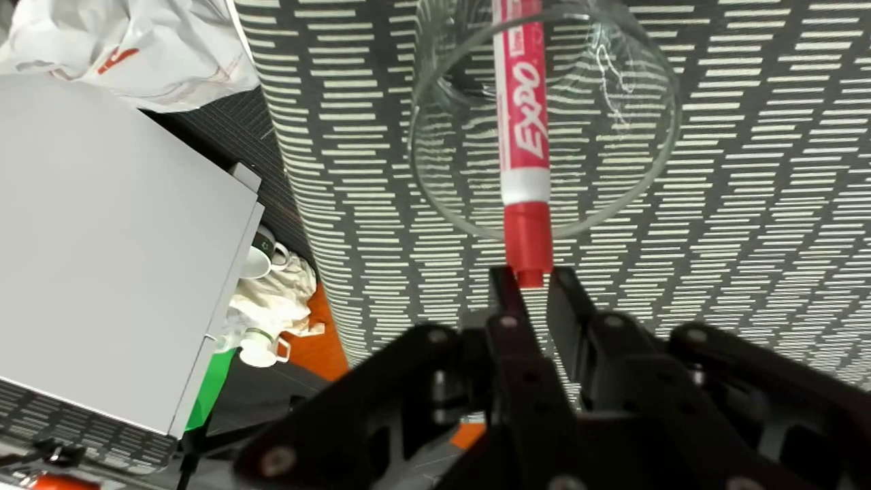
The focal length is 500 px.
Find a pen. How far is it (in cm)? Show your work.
Location: (526, 122)
Edge pixels: (500, 156), (549, 154)
Size in the image = sqrt((549 - 500)^2 + (156 - 154)^2) = 49 px
Real size: about 1.7 cm
Depth = focal length * real size / size in the image = 500 * 1.7 / 49 = 17.3 cm
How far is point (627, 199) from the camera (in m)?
0.273
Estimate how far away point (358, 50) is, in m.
0.216
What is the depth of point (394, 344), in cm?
11.7
